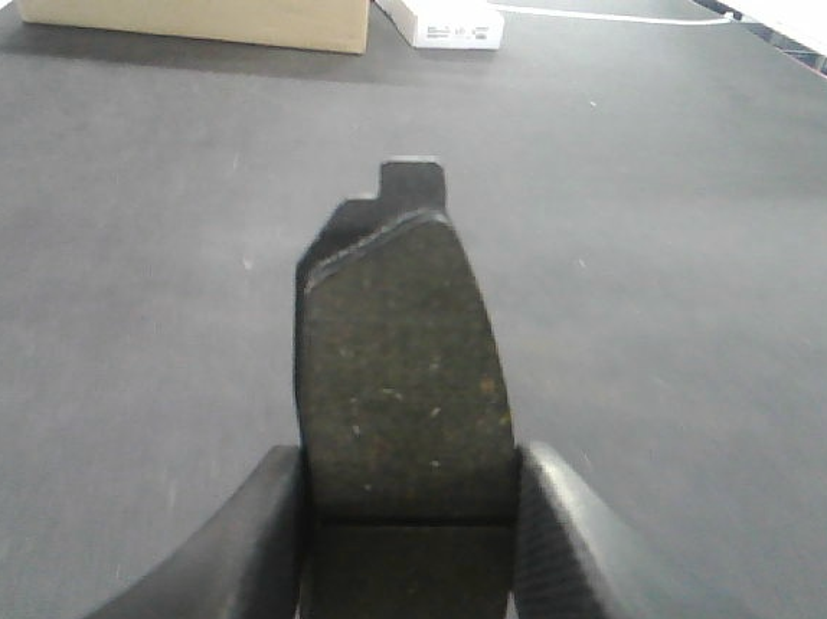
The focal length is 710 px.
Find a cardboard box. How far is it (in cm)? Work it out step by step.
Location: (319, 25)
Edge pixels: (81, 26), (366, 26)
Size in pixels = 366 - 81 = 285 px
Real size ~ 37.9 cm
Distance from the camera = focal length * real size / size in pixels = 710 * 37.9 / 285 = 94.4 cm
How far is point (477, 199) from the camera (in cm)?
68.0
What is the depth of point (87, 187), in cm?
62.0
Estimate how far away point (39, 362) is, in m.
0.440
